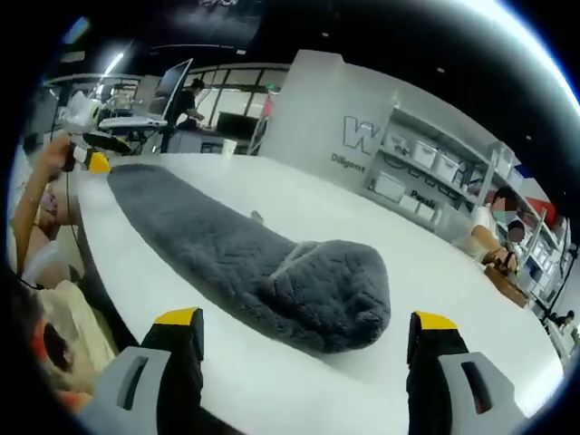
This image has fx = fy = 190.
From where the picture was taken, pixel (363,111) is about 2.36 meters away.
The depth of pixel (425,129) is 1.87 meters.
Pixel (217,145) lies at roughly 2.26 meters from the camera.
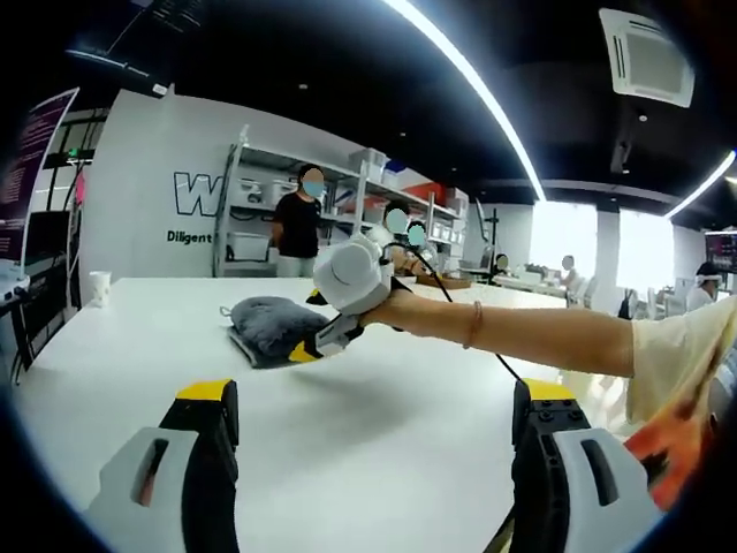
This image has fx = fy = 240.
From where the picture was taken, pixel (249,455) is about 0.15 meters away.
The depth of pixel (487,133) is 2.93 meters.
Pixel (218,240) lies at roughly 2.24 meters from the camera.
